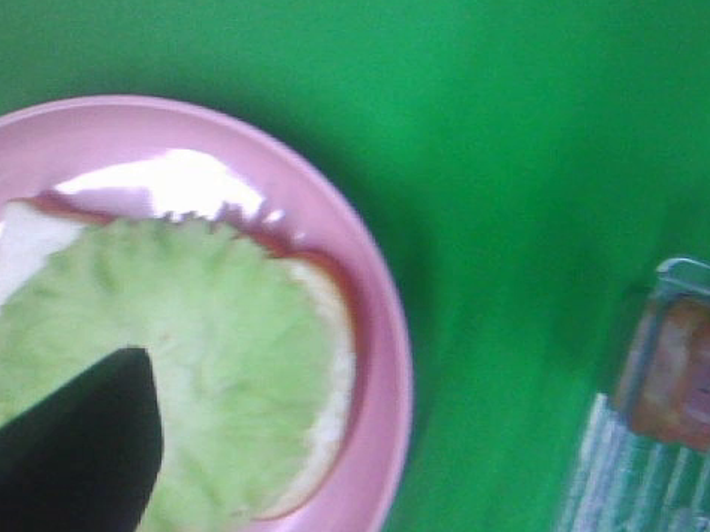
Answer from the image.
### How far must the end effector move forward until its tips are level with the bread slice?
A. 141 mm
B. 72 mm
A. 141 mm

### Which way is the bread slice from the gripper, left or right?
A. left
B. right
A. left

